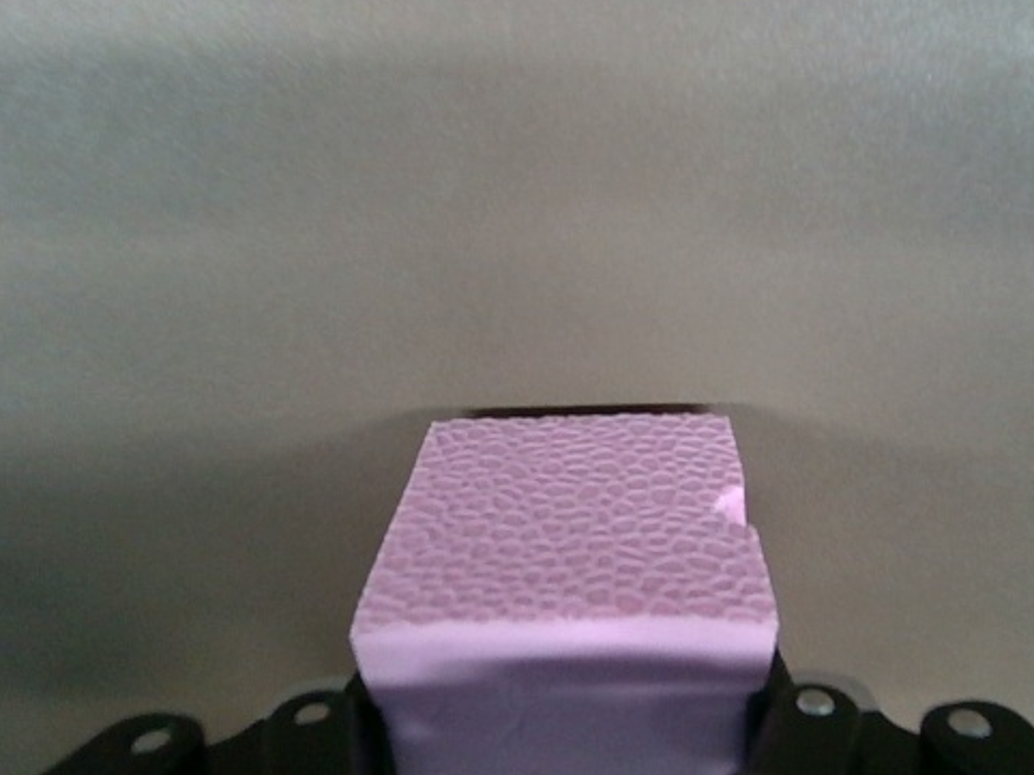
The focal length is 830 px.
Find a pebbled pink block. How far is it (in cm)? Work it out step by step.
Pixel: (563, 627)
Endpoints: (355, 622), (775, 622)
Size in pixels = 775 - 355 = 420 px
Physical size ≈ 5.8 cm
Depth = focal length * physical size / size in pixels = 830 * 5.8 / 420 = 11.5 cm
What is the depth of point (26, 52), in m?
0.15
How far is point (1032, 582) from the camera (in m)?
0.19
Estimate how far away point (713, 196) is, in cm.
16.2
